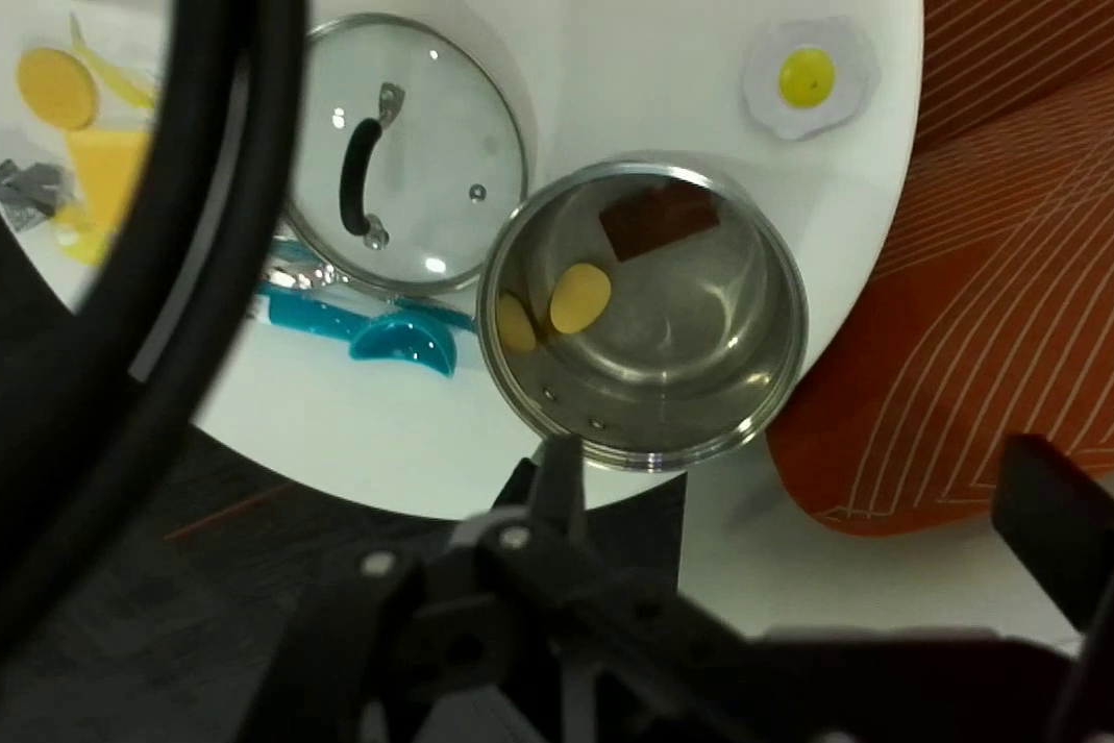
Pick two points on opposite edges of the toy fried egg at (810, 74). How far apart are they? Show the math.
True span ≈ 7.3 cm
Edges: (745, 95), (873, 55)
Apparent span = sqrt((873 - 745)^2 + (95 - 55)^2) = 134 px
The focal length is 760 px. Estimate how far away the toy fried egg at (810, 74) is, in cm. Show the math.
Distance from the camera = focal length * true span / apparent span = 760 * 7.3 / 134 = 41.4 cm
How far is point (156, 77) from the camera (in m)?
0.472
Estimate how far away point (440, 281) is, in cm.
50.8
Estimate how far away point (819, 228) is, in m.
0.474
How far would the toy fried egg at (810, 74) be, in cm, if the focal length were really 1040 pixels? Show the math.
Distance from the camera = focal length * true span / apparent span = 1040 * 7.3 / 134 = 56.7 cm
